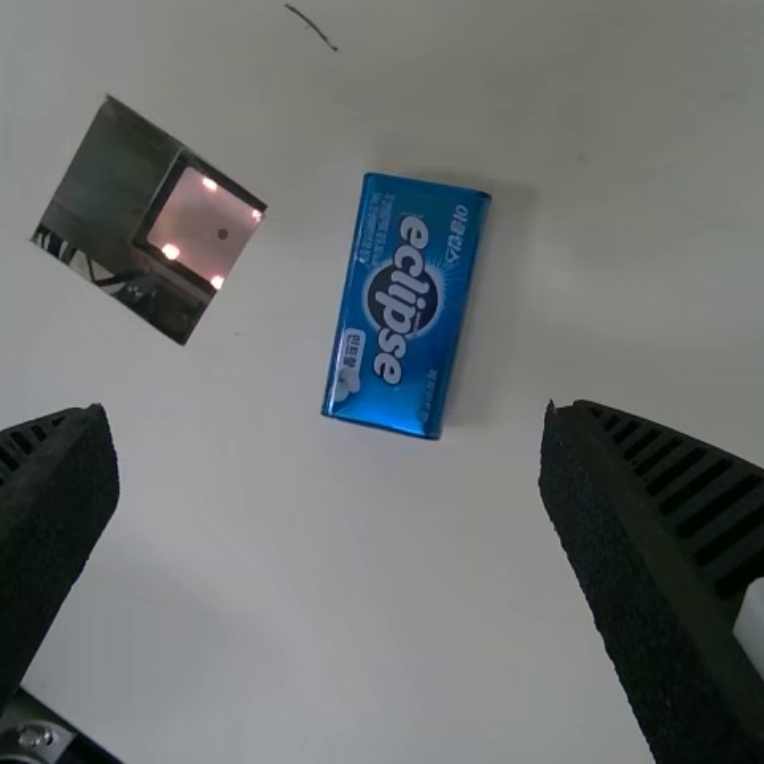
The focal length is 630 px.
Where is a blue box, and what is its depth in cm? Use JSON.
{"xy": [416, 229], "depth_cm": 18.2}
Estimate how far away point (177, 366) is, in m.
0.222
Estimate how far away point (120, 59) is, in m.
0.210
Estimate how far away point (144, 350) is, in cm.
22.3
